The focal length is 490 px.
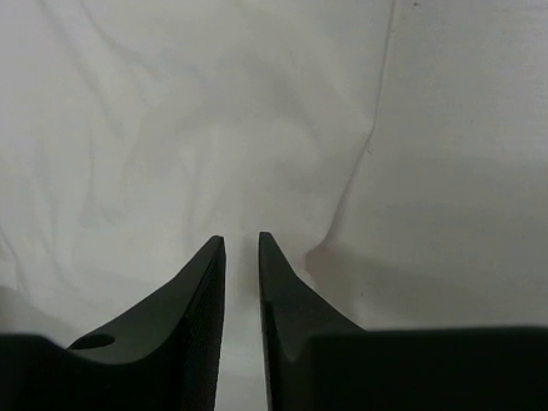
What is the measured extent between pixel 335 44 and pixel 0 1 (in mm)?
214

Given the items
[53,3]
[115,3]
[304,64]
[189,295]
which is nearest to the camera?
[189,295]

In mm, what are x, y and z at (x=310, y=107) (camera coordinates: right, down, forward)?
(13, -35, 174)

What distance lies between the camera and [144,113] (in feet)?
0.72

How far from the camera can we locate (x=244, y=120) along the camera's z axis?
0.624 ft

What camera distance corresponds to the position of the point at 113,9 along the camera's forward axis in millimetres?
219

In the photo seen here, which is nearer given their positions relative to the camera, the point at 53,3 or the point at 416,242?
the point at 416,242

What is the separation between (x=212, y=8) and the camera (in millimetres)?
189

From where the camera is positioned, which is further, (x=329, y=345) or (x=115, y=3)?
(x=115, y=3)

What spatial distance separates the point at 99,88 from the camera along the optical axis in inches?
9.16

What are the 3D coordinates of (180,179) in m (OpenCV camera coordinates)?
(-0.041, -0.011, 0.214)

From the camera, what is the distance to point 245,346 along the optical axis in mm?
211

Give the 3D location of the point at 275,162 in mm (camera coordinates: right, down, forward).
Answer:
(1, -16, 186)

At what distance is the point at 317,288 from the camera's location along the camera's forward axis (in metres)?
0.19

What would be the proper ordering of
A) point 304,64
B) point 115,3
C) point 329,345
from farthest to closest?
1. point 115,3
2. point 304,64
3. point 329,345

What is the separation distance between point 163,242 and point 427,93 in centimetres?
13.5

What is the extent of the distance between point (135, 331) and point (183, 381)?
0.042 feet

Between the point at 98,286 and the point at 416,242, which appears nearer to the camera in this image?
the point at 416,242

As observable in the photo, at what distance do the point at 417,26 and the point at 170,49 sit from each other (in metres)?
0.10

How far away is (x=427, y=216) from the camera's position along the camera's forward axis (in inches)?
6.24

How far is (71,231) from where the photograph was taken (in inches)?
10.45

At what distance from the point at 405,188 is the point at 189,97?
9.7 cm

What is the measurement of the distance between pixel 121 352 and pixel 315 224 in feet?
0.40
